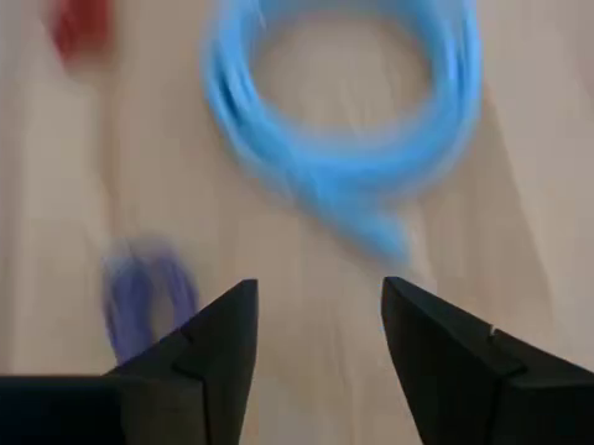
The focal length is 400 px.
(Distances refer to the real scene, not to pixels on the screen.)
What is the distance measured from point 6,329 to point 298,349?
0.422ft

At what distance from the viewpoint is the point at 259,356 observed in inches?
6.60

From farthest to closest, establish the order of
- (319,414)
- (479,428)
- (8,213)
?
(8,213), (319,414), (479,428)

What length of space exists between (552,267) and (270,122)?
0.458ft

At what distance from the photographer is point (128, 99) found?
0.20 m

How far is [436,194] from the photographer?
187 mm

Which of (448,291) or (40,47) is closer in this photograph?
(448,291)

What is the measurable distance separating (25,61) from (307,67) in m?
0.15

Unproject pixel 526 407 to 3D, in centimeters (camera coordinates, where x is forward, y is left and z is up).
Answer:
(5.3, -3.0, -2.4)

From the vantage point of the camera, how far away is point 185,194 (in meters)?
0.19

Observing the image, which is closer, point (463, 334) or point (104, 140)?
point (463, 334)

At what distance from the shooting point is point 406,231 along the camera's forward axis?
0.18 m

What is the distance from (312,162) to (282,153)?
1.4 cm

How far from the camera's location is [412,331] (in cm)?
8.6

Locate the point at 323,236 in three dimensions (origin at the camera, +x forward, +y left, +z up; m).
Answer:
(0.181, -0.012, -0.006)

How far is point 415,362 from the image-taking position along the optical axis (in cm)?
8.6

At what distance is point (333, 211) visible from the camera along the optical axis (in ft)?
0.57
